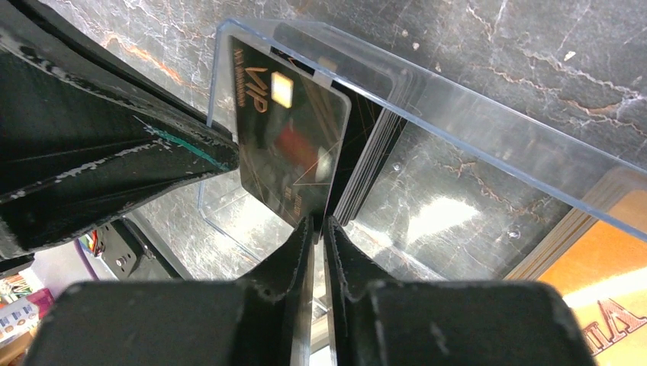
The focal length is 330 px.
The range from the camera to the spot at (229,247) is 0.272 meters.
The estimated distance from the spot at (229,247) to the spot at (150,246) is 0.131 meters.
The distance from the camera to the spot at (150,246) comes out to 0.348 meters.
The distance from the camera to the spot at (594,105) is 0.118 meters.
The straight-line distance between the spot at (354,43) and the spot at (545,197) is 0.107 meters.
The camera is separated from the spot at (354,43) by 0.153 meters.
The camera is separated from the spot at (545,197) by 0.137 meters.
